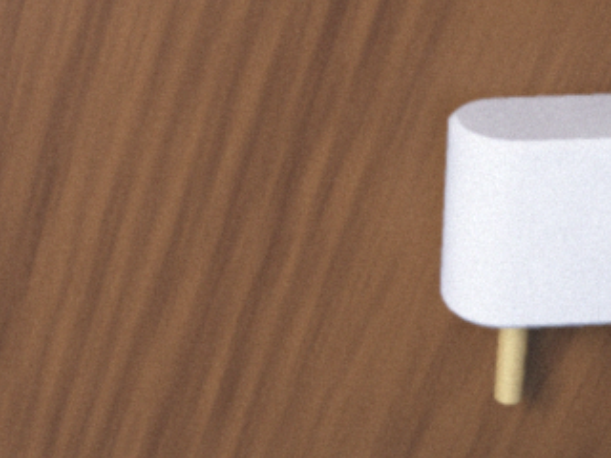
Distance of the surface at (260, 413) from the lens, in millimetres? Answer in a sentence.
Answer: The surface at (260, 413) sits 201 mm from the camera.
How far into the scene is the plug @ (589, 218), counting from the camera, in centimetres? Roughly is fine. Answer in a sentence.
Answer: The plug @ (589, 218) has a depth from the camera of 17 cm.
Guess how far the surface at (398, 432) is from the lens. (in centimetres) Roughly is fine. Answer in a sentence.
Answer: The estimated depth of the surface at (398, 432) from the camera is 21 cm.
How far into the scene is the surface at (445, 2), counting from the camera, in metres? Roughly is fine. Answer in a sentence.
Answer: The range from the camera to the surface at (445, 2) is 0.17 m.
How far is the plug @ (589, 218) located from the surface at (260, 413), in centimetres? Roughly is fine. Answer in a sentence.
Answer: The surface at (260, 413) lies at a distance from the plug @ (589, 218) of about 6 cm.
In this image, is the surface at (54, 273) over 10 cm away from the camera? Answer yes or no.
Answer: yes
